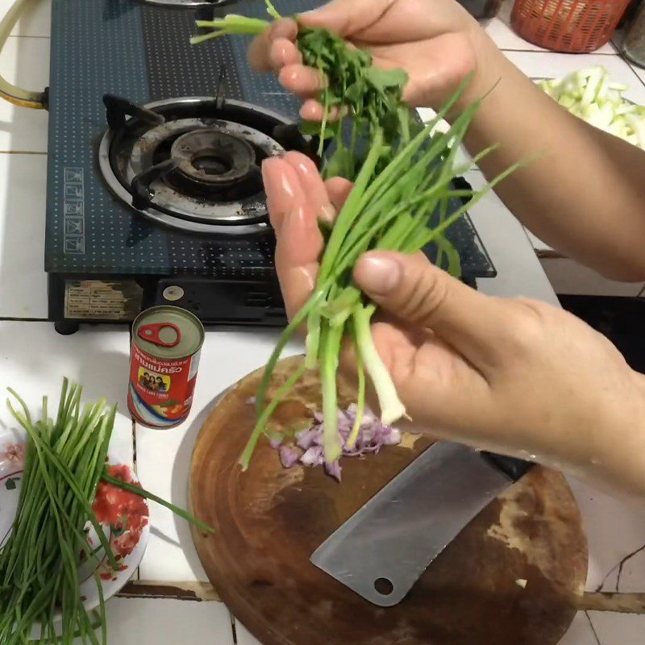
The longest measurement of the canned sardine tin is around 98 mm.
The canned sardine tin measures 54 mm across.
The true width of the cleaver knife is 70 mm.
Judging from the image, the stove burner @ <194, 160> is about 194 mm long.
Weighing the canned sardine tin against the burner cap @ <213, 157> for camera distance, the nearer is the canned sardine tin.
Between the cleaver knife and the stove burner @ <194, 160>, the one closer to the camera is the cleaver knife.
